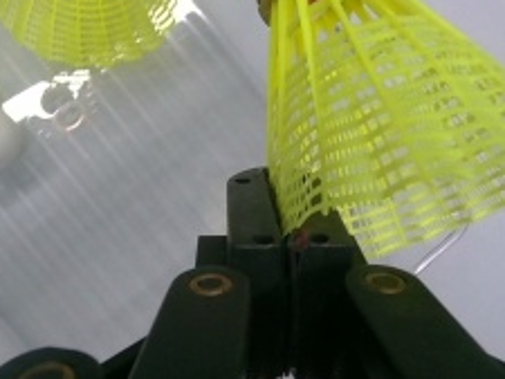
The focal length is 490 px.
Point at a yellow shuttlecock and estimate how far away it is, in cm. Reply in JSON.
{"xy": [90, 19], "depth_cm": 19.3}
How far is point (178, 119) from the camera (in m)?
0.21
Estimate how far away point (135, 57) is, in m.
0.21
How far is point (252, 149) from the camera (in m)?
0.22
